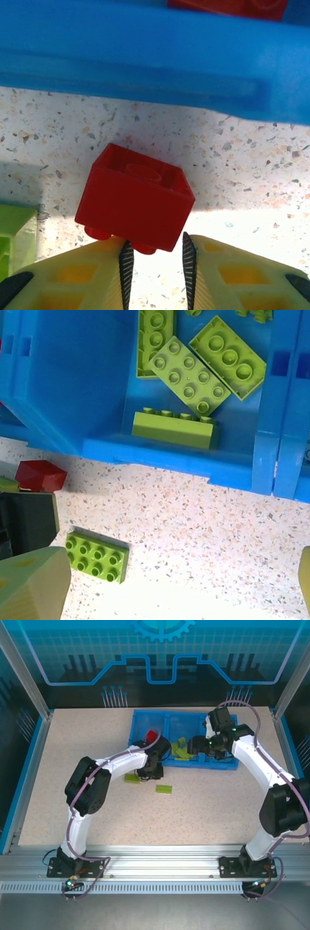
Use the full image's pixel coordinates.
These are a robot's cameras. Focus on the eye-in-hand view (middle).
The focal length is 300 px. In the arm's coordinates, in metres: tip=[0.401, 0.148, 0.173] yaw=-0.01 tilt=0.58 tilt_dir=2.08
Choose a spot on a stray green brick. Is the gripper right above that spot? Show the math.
Stray green brick: at (96, 555)
Where the gripper would land: (244, 497)
Error right in the image ~ -0.133 m
Error up in the image ~ -0.054 m
Image right, in the arm's axes = (cos(yaw), sin(yaw)) = (cos(-0.01), sin(-0.01)) = (1.000, -0.010)
Image up, in the arm's axes = (-sin(yaw), cos(yaw)) = (0.010, 1.000)
Move = error right * image right + error up * image up = -0.133 * (1.000, -0.010) + (-0.054) * (0.010, 1.000) = (-0.134, -0.053) m
New position = tip + move = (0.401, 0.148) + (-0.134, -0.053) = (0.267, 0.095) m
Length of the move = sqrt((-0.134)**2 + (-0.053)**2) = 0.144 m
Lined up (within 0.02 m)? 0.144 >= 0.02, so no
